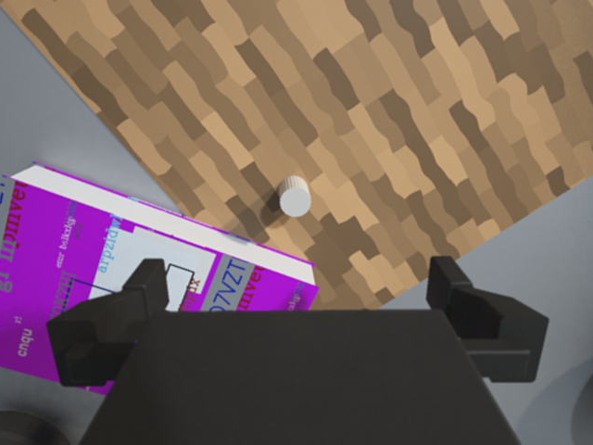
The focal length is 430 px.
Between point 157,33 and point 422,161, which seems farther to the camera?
point 422,161

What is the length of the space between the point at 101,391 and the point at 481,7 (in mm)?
326

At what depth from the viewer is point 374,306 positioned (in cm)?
30.3

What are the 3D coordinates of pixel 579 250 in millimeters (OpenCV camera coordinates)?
(197, 20, 297)

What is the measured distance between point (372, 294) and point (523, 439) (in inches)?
7.94

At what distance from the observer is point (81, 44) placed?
0.762ft

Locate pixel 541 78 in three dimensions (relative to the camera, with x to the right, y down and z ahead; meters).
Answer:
(0.145, -0.085, 0.252)

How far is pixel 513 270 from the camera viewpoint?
0.300 meters

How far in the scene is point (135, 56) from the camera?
236 mm

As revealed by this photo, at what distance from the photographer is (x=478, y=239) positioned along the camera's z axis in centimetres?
28.9

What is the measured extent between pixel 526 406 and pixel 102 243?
34.4 centimetres

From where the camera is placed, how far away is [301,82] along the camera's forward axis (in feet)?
0.806

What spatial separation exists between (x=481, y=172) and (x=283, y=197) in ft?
0.425

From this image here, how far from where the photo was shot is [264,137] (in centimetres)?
25.6

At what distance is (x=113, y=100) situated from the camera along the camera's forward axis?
9.60 inches

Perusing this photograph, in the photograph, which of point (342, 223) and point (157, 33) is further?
point (342, 223)
